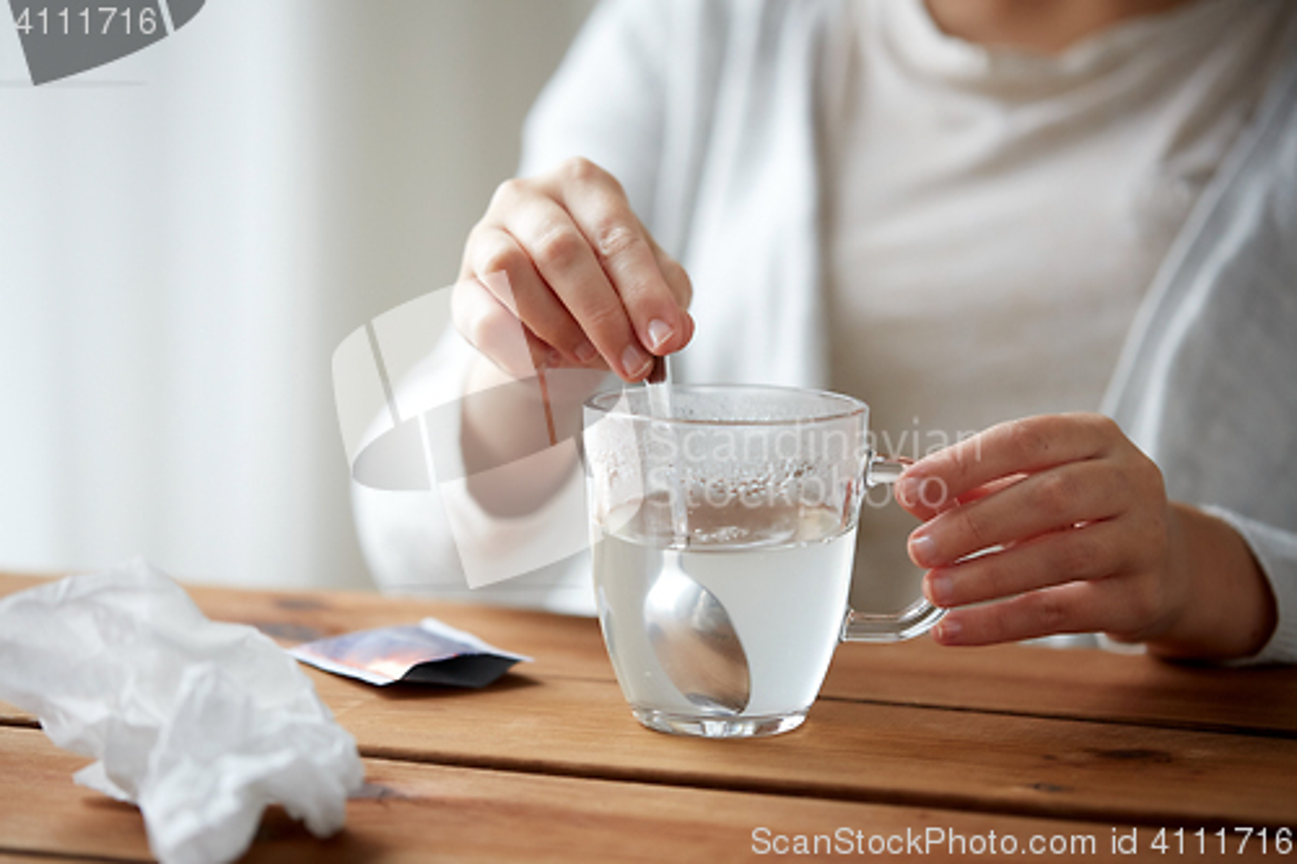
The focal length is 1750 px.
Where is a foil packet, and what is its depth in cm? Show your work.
Position in the image: (411, 657)
Edges: (289, 652), (530, 660)
Size in pixels = √((530 − 289)² + (660 − 652)²) = 241 px
True size ≈ 7.9 cm
Distance = focal length × true size ÷ size in pixels = 1750 × 7.9 ÷ 241 = 57.4 cm
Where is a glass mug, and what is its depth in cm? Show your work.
Position in the image: (730, 551)
Edges: (727, 387), (735, 735)
Size in pixels = √((735 − 727)² + (735 − 387)²) = 348 px
True size ≈ 10.1 cm
Distance = focal length × true size ÷ size in pixels = 1750 × 10.1 ÷ 348 = 50.8 cm
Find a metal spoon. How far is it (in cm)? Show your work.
Position in the image: (696, 642)
Edges: (665, 553), (732, 712)
Size in pixels = √((732 − 665)² + (712 − 553)²) = 173 px
True size ≈ 5.0 cm
Distance = focal length × true size ÷ size in pixels = 1750 × 5.0 ÷ 173 = 50.6 cm
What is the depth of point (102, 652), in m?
0.468
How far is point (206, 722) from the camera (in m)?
0.442
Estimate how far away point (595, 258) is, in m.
0.540
